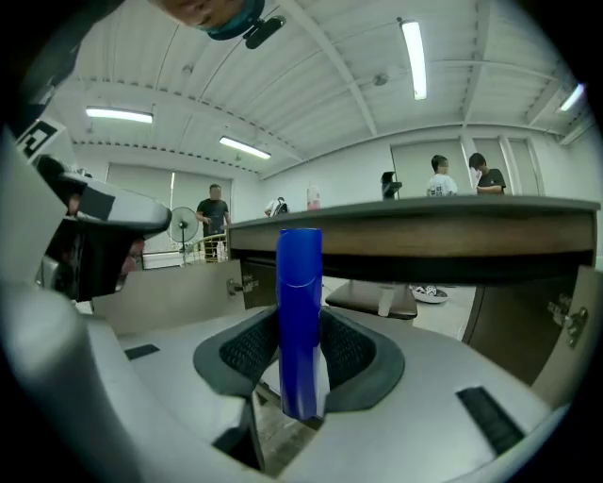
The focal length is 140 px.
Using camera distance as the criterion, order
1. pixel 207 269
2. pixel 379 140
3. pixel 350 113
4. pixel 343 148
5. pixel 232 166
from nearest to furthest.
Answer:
pixel 207 269, pixel 350 113, pixel 379 140, pixel 343 148, pixel 232 166

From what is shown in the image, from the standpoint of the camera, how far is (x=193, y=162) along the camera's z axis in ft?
9.435

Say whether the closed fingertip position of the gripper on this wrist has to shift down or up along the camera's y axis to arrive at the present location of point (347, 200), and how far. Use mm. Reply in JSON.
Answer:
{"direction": "up", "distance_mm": 880}

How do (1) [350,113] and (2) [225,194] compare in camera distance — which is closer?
(1) [350,113]

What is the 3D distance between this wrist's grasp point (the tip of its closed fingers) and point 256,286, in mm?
330

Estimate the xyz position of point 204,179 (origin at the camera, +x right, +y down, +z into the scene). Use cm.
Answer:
(-268.8, -164.4, 332.3)

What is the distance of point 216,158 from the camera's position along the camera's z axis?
3.167 metres

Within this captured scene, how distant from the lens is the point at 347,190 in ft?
9.531

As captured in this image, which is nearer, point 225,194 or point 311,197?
point 311,197

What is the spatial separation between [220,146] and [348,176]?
298.7 cm

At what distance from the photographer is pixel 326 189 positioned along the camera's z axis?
3197 mm

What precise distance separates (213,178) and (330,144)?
10.735 feet

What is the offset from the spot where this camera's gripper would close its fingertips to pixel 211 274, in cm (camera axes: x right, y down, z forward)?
(-19.7, 2.6, 17.8)

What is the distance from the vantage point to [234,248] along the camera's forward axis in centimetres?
35.9

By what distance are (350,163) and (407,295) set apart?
302.9 centimetres

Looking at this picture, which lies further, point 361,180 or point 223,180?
point 223,180

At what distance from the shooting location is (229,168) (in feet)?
12.088

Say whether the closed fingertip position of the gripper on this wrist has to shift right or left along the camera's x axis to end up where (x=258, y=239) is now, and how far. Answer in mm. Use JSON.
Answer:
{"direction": "left", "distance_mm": 85}

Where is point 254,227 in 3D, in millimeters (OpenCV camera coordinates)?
(-100, -24, 294)

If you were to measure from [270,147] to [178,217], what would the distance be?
2588 millimetres

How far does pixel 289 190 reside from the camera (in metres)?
3.856

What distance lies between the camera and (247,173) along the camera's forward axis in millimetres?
4132

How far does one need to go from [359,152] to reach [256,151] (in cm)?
215.4

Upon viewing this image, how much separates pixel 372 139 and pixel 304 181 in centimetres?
189.8

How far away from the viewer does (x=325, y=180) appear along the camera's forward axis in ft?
10.519

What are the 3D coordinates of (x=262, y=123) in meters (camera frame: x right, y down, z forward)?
(-0.725, -2.125, 2.130)

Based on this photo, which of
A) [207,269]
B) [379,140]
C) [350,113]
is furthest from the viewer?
[379,140]
